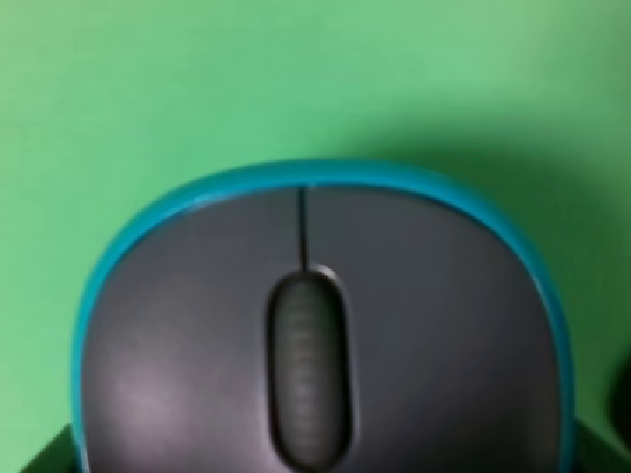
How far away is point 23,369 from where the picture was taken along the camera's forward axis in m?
0.186

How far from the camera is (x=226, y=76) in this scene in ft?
0.536

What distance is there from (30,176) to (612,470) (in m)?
0.120

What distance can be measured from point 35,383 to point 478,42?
11.8 cm

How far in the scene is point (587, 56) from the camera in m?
0.163

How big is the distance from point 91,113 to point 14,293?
0.044m

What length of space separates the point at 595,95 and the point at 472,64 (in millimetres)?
24

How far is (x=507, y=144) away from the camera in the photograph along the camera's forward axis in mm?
169

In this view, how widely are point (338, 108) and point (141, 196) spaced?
0.044 metres

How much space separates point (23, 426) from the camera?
0.191 m

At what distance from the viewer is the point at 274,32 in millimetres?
160

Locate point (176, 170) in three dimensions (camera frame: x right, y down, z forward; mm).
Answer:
(-28, -13, 170)

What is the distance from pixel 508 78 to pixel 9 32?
3.73 inches

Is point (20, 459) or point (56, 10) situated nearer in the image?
point (56, 10)

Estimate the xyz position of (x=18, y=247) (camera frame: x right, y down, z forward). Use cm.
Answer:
(-6.2, 0.2, 17.5)

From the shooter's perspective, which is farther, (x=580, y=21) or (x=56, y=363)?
(x=56, y=363)

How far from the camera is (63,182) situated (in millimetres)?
170

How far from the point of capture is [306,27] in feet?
0.526

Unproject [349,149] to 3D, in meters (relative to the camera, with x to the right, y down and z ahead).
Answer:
(0.007, -0.017, 0.169)

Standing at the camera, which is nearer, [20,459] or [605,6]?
[605,6]

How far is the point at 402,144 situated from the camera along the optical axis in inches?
6.63
